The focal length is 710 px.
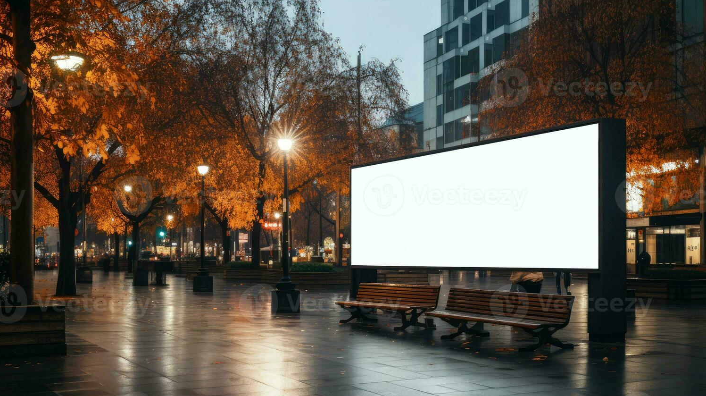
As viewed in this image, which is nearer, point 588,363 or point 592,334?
point 588,363

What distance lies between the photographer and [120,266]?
60011 mm

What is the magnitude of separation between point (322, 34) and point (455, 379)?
28.6 meters

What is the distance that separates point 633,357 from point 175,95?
56.8ft

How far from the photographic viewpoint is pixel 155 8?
22.9m

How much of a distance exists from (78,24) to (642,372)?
1083cm

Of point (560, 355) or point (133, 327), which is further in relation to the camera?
point (133, 327)

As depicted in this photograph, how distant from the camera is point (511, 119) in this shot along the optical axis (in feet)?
90.5

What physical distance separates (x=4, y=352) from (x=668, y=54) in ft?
80.1

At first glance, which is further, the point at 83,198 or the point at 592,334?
the point at 83,198

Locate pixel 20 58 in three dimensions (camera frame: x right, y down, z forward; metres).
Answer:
(-4.96, -2.08, 10.72)

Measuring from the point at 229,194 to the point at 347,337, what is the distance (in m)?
23.8

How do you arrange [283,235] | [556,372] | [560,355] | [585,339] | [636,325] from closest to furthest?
1. [556,372]
2. [560,355]
3. [585,339]
4. [636,325]
5. [283,235]

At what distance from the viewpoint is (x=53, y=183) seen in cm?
3936

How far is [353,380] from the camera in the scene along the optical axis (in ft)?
29.9

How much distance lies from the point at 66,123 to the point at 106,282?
69.9 feet

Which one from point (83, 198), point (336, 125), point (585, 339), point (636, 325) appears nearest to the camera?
point (585, 339)

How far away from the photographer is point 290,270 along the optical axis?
33.4 meters

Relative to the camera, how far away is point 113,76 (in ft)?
42.9

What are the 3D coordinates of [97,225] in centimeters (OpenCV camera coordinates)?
(-1740, 190, 4875)

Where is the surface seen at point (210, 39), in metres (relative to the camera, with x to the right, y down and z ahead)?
(-6.23, -6.92, 31.36)

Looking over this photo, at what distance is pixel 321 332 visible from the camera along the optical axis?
14.8 m

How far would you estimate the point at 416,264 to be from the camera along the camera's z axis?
16437 mm
